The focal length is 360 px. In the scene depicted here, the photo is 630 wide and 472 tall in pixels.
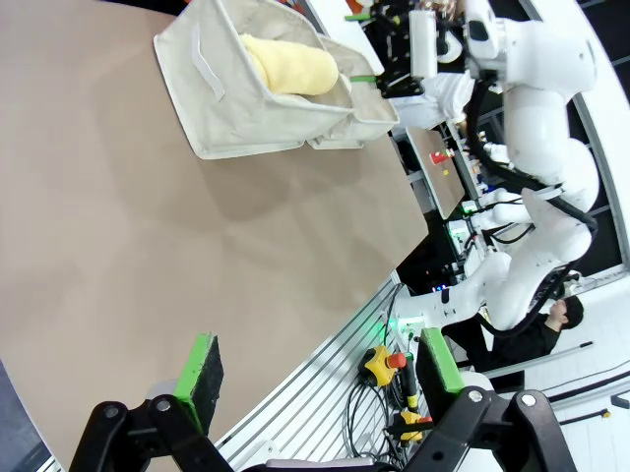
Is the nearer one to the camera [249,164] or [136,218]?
[136,218]

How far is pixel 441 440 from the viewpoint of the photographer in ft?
0.252

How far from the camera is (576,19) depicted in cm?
256.8

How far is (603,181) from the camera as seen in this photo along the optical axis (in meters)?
3.167

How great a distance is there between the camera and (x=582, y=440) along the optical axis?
73.91 inches

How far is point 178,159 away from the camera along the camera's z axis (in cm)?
41.9

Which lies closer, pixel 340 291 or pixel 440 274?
pixel 340 291

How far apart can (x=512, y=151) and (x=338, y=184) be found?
39.2 centimetres

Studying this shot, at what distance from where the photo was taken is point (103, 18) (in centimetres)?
36.3

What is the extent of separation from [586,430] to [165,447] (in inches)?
126.64

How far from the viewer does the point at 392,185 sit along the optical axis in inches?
40.71

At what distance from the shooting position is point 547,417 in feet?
0.255

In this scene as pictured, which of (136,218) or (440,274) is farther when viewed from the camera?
(440,274)

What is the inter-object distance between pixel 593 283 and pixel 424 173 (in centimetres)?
334.8

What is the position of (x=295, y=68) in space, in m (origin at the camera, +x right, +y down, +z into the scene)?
(-0.025, -0.243, 0.459)

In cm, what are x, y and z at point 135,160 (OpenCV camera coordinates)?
(-20.2, -9.2, 36.5)

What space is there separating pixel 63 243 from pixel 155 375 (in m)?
0.152
